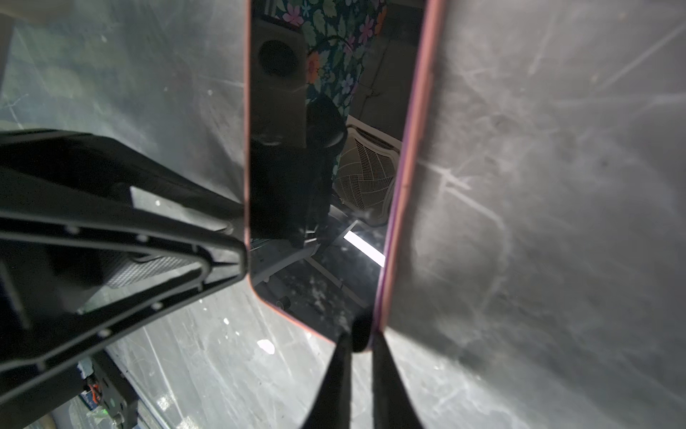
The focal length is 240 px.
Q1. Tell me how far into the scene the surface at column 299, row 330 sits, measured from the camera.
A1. 12.8cm

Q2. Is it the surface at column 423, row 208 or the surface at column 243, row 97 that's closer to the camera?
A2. the surface at column 423, row 208

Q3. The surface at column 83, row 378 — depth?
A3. 27.7cm

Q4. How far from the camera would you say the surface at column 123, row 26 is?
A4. 14.3cm

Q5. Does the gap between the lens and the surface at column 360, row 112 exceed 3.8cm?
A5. yes

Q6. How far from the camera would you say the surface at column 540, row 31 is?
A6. 6.4cm

